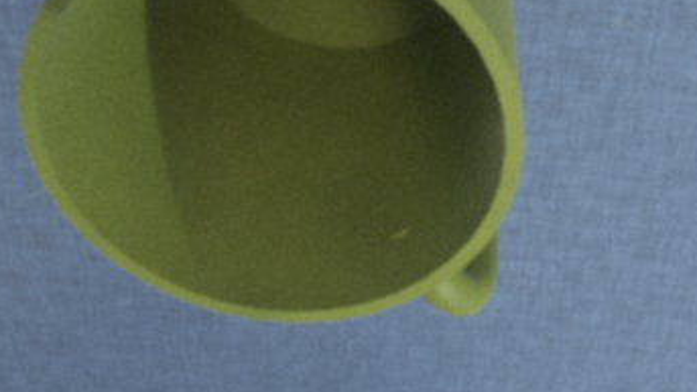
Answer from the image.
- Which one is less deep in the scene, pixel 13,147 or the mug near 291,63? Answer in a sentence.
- Between pixel 13,147 and the mug near 291,63, the one that comes first in depth is the mug near 291,63.
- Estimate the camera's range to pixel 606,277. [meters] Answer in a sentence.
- Relative to the camera, pixel 606,277 sits at a depth of 0.313 m.
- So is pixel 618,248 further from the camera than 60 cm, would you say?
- No.
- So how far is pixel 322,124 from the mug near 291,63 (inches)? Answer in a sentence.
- Going straight from pixel 322,124 to the mug near 291,63 covers 1.1 in.
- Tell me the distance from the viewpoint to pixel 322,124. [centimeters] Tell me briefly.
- The camera sees pixel 322,124 at a depth of 23.4 cm.
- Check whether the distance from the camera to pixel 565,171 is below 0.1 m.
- No.
